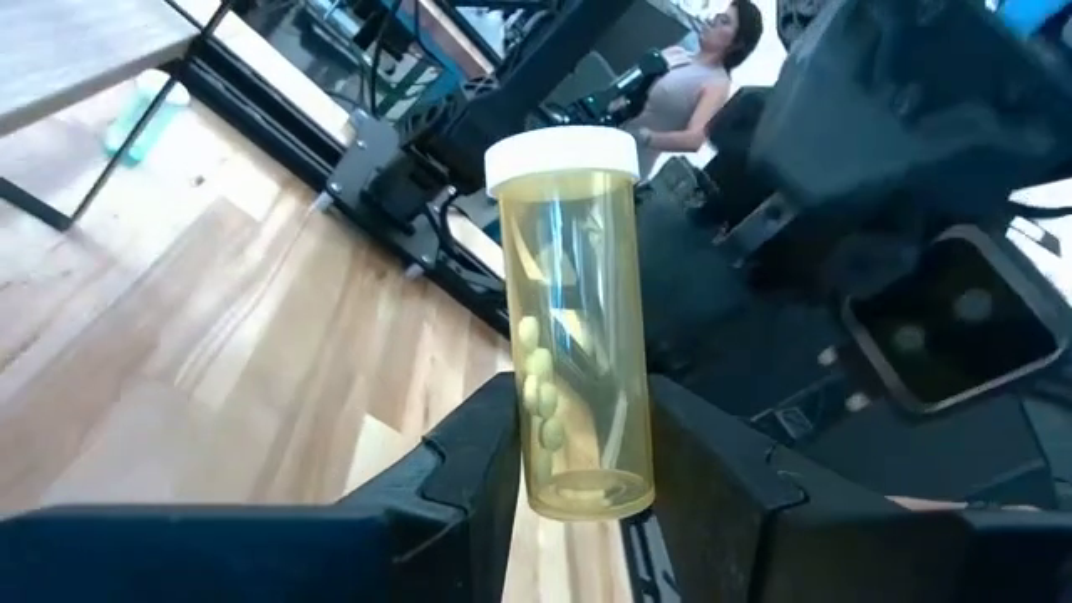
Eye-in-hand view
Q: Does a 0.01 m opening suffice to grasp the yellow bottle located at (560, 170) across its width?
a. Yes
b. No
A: b
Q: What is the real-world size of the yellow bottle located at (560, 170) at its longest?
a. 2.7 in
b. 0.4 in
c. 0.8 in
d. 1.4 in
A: a
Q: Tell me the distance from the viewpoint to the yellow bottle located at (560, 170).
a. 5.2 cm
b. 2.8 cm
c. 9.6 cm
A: c
